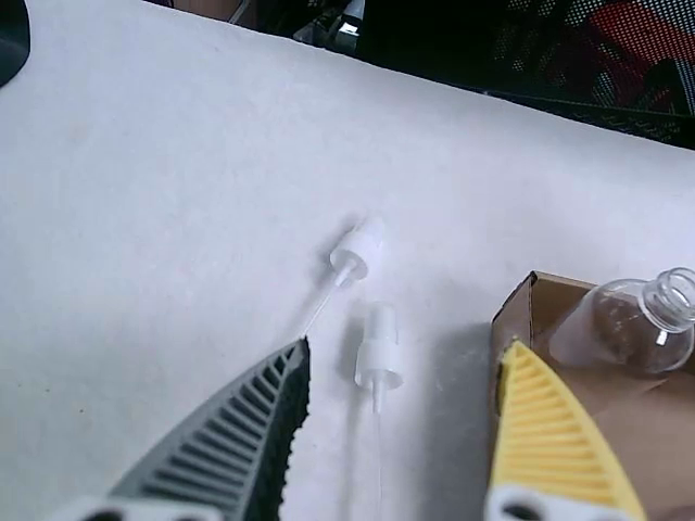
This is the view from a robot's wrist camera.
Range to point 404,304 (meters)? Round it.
0.26 meters
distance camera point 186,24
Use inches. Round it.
14 inches
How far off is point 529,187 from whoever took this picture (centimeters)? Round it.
32 centimeters
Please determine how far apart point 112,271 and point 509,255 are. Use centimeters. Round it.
22 centimeters
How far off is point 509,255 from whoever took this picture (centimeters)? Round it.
29 centimeters
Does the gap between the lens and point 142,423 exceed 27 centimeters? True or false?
false
